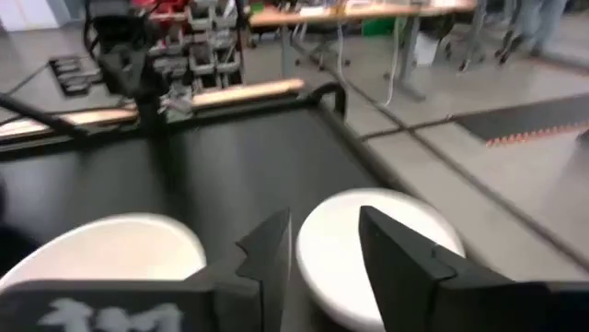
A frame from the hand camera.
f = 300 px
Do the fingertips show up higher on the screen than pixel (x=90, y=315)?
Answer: Yes.
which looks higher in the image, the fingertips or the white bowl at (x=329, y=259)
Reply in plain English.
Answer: The fingertips are higher in the image.
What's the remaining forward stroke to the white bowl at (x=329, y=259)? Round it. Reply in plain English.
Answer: For the fingertips to be even with the white bowl at (x=329, y=259), the arm must advance 14 centimeters.
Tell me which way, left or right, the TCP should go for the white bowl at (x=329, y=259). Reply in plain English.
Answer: With the gripper as reference, the white bowl at (x=329, y=259) sits to the right.
